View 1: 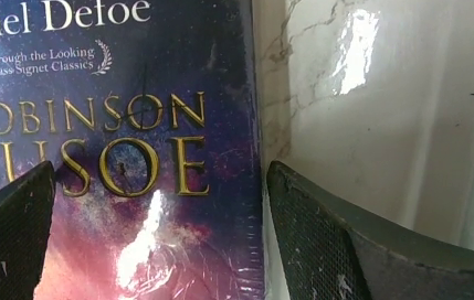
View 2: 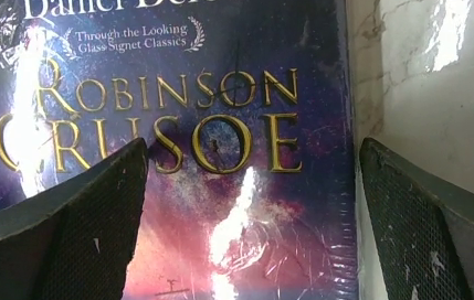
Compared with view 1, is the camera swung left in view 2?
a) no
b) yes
b
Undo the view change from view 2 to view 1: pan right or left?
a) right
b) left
b
